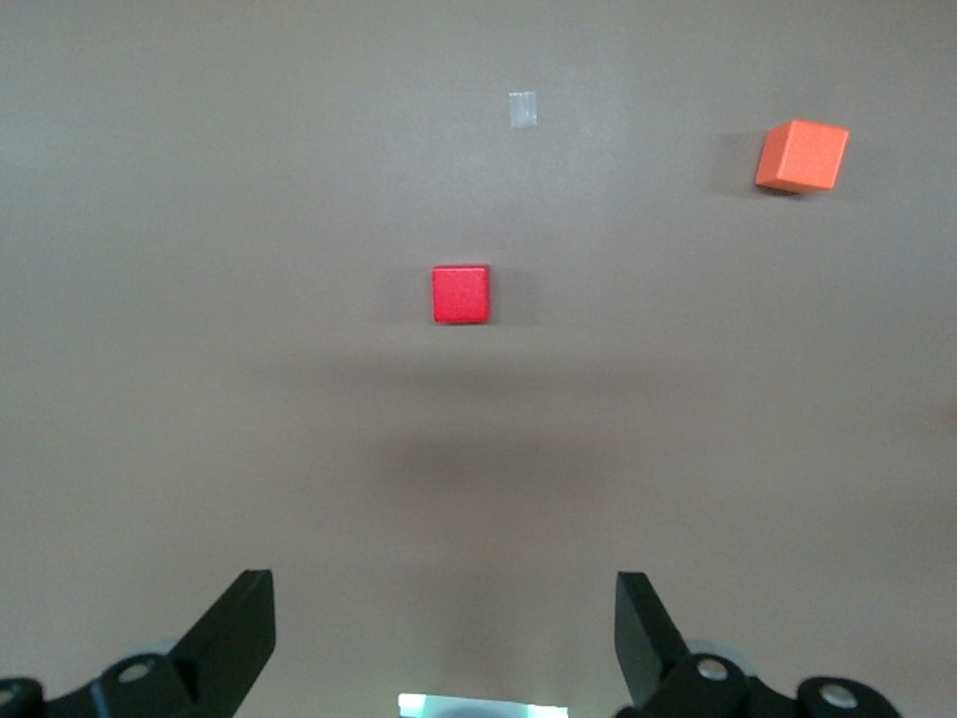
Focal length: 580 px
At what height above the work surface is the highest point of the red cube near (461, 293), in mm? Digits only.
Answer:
49
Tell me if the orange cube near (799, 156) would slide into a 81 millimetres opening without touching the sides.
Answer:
yep
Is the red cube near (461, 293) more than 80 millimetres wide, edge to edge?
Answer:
nope
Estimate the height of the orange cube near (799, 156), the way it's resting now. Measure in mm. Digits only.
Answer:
50
